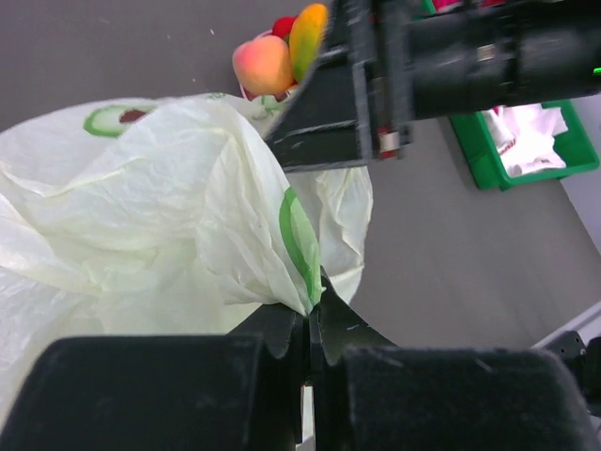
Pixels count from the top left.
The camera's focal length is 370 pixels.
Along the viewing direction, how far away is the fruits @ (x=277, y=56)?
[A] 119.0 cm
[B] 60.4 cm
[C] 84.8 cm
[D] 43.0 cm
D
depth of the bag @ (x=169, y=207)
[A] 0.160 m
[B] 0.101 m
A
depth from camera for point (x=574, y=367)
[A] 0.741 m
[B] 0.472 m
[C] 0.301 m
B
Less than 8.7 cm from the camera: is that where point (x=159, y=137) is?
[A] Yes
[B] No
B
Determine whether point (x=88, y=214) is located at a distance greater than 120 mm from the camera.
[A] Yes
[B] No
A
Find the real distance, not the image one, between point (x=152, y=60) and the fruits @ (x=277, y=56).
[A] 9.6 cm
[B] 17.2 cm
B
